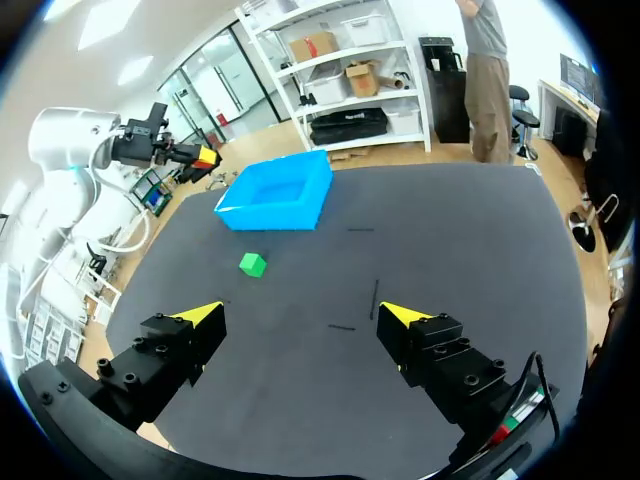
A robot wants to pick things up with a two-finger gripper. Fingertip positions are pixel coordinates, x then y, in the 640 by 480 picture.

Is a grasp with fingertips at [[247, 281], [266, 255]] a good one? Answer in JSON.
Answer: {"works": true}

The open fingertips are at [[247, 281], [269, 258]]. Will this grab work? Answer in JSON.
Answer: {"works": true}

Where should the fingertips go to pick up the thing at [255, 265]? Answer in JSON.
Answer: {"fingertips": [[249, 283], [263, 253]]}

